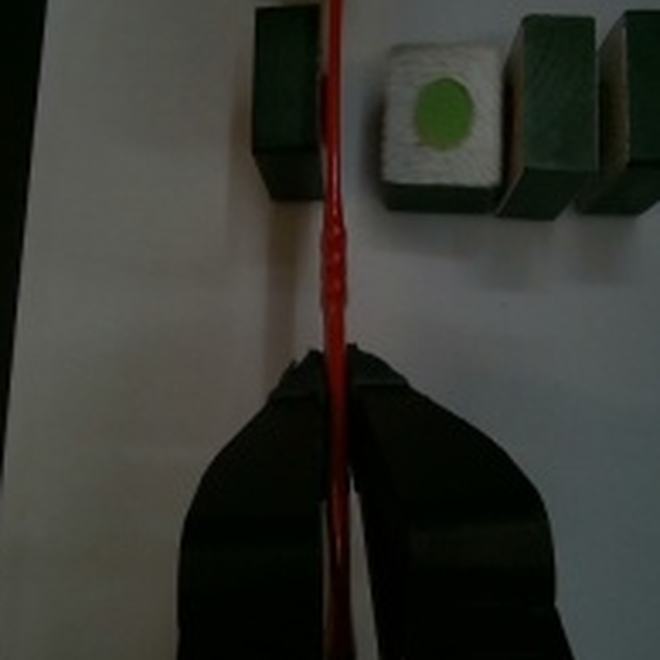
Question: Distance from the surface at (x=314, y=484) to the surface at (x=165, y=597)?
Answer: 0.120 m.

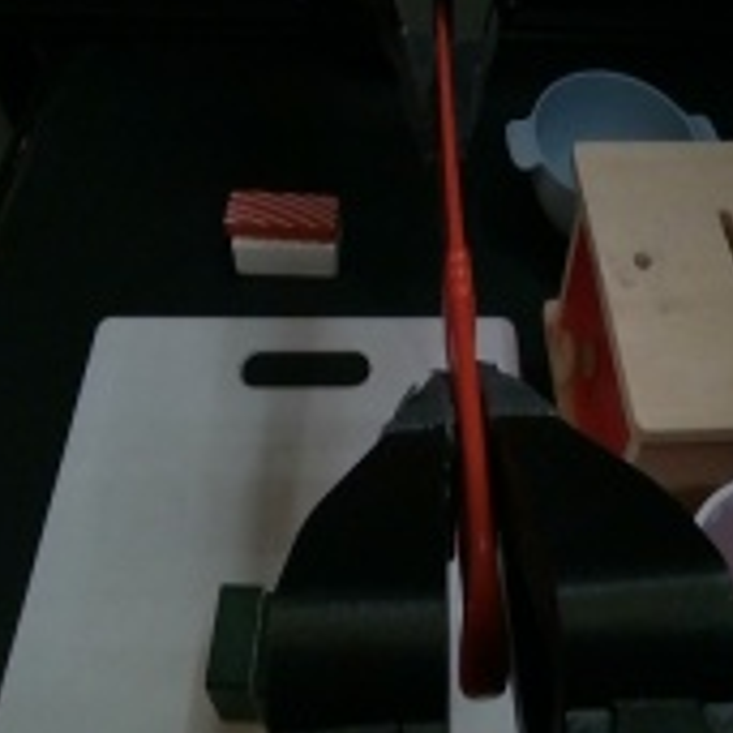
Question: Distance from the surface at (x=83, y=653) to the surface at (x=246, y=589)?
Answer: 0.084 m.

